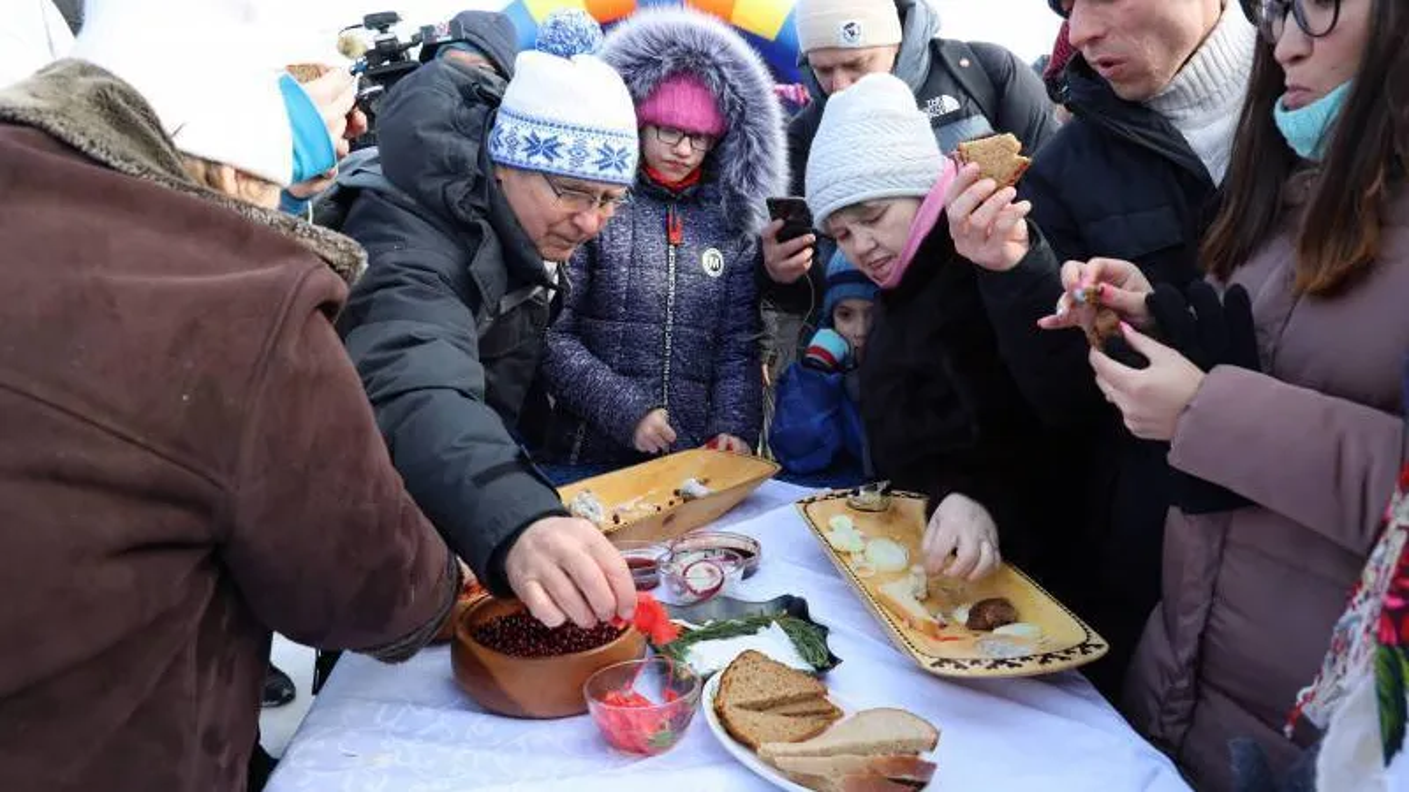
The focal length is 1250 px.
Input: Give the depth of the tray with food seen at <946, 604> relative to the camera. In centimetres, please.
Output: The depth is 160.5 cm.
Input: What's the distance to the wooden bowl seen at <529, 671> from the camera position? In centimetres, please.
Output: About 136.2 cm.
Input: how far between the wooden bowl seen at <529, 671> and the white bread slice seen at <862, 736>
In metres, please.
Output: My estimate is 0.365 m.
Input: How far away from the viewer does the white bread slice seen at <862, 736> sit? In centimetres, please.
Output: That's 127.0 cm.
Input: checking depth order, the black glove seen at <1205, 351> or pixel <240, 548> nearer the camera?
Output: Pixel <240, 548>, it seems.
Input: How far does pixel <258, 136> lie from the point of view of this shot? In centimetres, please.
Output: Its depth is about 122.7 cm.
